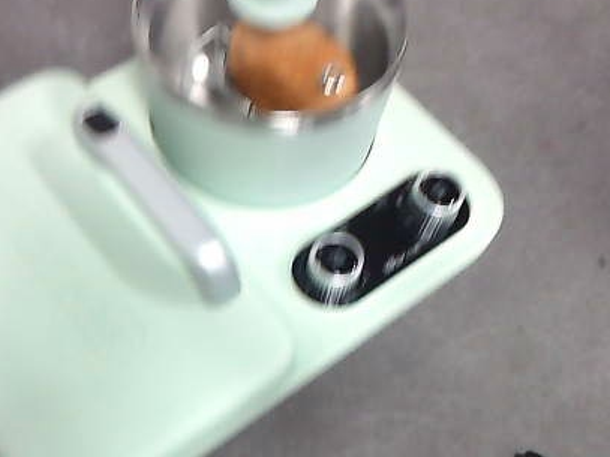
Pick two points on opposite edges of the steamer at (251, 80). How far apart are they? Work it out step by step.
Actual size ≈ 14.3 cm
Opposite edges: (141, 80), (396, 80)
Apparent size = 396 - 141 = 255 px
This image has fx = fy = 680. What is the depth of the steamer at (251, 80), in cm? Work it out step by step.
Distance = focal length * actual size / apparent size = 680 * 14.3 / 255 = 38.1 cm
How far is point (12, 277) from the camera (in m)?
0.379
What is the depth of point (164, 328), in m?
0.370
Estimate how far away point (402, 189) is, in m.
0.448
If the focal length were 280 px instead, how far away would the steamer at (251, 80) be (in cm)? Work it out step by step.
Distance = focal length * actual size / apparent size = 280 * 14.3 / 255 = 15.7 cm
